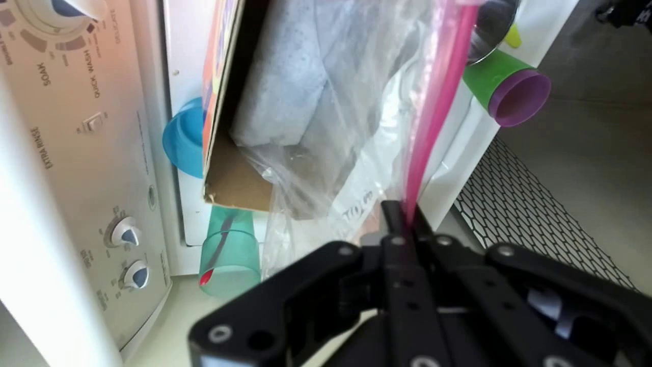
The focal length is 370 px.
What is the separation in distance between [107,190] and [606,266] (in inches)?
46.44

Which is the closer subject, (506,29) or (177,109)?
(506,29)

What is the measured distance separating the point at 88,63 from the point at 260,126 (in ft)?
0.523

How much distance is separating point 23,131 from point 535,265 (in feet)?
1.172

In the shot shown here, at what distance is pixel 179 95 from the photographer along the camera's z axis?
18.33 inches

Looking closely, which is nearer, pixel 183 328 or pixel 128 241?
pixel 128 241

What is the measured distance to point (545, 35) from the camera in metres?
0.528

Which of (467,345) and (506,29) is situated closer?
(467,345)

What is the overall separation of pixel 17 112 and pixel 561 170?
1457 millimetres

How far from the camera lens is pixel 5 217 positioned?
31.6 cm

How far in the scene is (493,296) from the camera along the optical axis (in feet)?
0.299

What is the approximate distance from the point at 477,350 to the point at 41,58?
0.355 meters

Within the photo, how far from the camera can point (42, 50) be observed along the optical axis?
287 millimetres

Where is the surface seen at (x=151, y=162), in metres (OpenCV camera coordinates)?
(-0.233, -0.030, 0.490)

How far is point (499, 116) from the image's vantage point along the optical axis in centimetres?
48.0

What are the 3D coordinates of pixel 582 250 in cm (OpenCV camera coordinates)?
(70.1, 17.9, 103.1)

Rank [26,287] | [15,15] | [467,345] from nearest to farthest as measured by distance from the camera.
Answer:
[467,345] → [15,15] → [26,287]

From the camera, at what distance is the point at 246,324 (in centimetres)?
8.8

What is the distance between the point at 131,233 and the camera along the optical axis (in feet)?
1.526

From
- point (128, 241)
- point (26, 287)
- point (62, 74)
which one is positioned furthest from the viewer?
point (128, 241)

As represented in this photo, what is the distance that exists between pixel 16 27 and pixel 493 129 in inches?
24.63

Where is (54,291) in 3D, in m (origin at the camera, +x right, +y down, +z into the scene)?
(-0.294, 0.114, 0.401)

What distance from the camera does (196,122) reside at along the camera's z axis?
481mm
